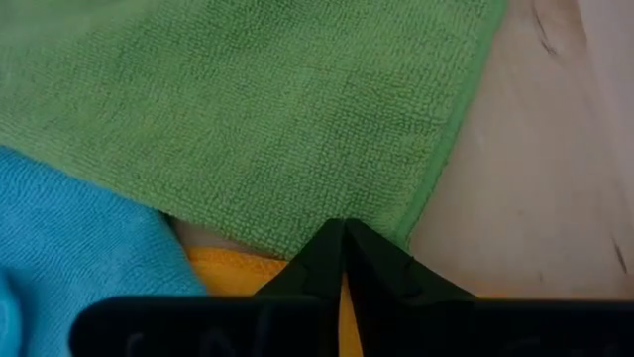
In camera coordinates, the orange towel at (233, 270) has a depth of 10.5 cm.
The nearer to the camera, of the surface at (32, 206) and the surface at (403, 274), is the surface at (403, 274).
Seen from the camera, the surface at (200, 92) lies at a depth of 12.0 cm.
The surface at (259, 111) is at a depth of 11.5 cm.
The z-distance from the camera to the surface at (169, 257) is 10.8 cm.
The distance from the camera to the surface at (57, 216) is 11.9 cm.
The surface at (196, 291) is at a depth of 10.3 cm.
